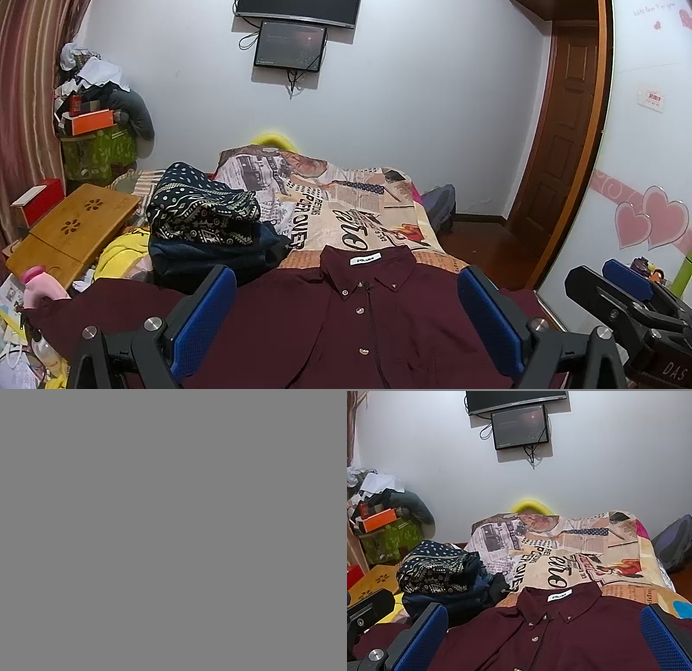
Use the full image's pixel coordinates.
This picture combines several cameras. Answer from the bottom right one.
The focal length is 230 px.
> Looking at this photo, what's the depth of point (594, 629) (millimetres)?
354 mm.
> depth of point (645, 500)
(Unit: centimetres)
155.1 cm.
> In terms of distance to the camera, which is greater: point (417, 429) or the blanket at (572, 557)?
Point (417, 429).
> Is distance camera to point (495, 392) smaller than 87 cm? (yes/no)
No.
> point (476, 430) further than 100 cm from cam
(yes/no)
Yes.
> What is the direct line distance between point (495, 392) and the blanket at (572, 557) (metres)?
1.312 m.
